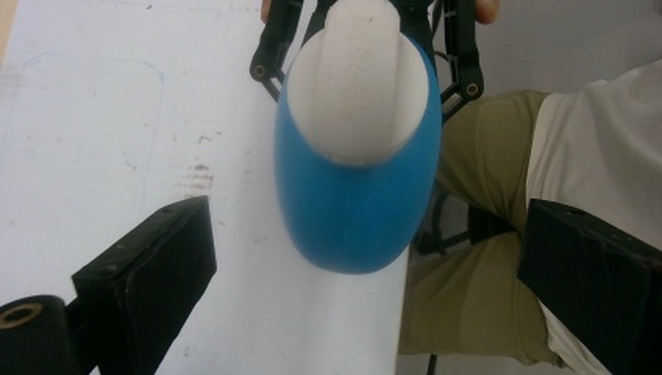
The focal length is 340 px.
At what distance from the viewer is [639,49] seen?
1036 millimetres

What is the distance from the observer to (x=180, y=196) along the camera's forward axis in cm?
37.9

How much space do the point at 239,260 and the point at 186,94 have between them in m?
0.202

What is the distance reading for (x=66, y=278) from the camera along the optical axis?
14.77 inches

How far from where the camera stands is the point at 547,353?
45.0 centimetres

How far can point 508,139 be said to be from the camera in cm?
48.1

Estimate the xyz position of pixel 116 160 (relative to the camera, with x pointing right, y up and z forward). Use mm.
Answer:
(-247, 32, 388)

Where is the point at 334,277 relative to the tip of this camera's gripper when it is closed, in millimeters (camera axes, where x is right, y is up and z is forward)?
(-6, -88, 249)

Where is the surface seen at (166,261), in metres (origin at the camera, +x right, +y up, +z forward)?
(-0.036, -0.016, 0.074)

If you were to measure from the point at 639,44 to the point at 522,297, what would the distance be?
3.550 feet

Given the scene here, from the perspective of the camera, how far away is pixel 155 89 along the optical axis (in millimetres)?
397

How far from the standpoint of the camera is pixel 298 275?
36.4 centimetres

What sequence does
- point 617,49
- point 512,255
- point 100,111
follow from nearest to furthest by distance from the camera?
point 100,111 < point 512,255 < point 617,49

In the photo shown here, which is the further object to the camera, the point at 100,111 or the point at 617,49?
the point at 617,49

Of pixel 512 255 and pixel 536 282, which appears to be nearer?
pixel 536 282

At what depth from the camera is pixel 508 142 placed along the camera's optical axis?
481 mm

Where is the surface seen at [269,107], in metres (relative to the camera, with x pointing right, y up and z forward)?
(-0.071, 0.093, 0.388)

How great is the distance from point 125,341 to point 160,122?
38.0 cm

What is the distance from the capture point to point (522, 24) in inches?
42.04

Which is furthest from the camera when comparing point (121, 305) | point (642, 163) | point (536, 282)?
point (642, 163)

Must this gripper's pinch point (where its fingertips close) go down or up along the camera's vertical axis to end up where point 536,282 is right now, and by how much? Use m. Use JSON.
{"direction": "down", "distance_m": 0.017}

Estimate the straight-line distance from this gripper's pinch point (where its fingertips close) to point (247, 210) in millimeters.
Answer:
281

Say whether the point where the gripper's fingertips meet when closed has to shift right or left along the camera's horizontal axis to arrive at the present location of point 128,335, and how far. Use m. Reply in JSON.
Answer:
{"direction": "left", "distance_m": 0.047}

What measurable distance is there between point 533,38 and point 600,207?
2.977 ft

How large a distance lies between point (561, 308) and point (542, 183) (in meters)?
0.439

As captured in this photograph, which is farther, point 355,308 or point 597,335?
point 355,308

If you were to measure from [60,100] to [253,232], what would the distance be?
283mm
